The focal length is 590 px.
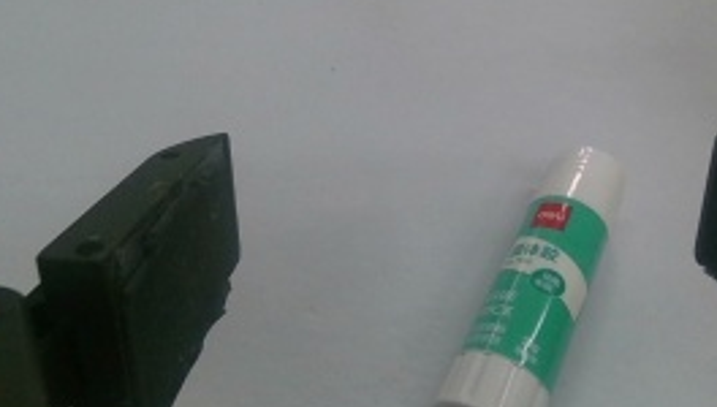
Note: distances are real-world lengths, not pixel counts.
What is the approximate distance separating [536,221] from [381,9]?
136 mm

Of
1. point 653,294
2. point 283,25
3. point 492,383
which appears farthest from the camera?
point 283,25

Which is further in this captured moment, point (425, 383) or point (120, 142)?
point (120, 142)

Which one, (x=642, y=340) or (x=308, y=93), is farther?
(x=308, y=93)

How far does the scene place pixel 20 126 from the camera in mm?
200

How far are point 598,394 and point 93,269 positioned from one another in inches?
5.62

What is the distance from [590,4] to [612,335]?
0.180m

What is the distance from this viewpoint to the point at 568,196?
17.2 cm

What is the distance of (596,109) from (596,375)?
0.376 feet

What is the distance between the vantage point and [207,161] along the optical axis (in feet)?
0.291

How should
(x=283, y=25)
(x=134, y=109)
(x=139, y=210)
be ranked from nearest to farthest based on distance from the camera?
(x=139, y=210) < (x=134, y=109) < (x=283, y=25)

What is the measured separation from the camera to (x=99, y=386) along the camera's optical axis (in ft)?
0.234

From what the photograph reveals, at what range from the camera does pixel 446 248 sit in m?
0.186

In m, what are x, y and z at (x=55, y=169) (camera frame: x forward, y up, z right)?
(0.191, 0.011, -0.094)

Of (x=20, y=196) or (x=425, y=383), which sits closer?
(x=425, y=383)

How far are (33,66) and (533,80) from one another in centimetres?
19.2

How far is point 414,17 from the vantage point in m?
0.257

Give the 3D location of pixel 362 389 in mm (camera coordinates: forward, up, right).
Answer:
(158, -48, 2)

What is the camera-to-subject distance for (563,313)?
0.492ft

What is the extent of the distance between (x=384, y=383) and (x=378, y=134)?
0.090m

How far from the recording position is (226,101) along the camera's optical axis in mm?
215

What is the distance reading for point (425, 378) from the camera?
0.161m

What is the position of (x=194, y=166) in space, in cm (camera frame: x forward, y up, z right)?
(8.6, 0.5, -2.3)
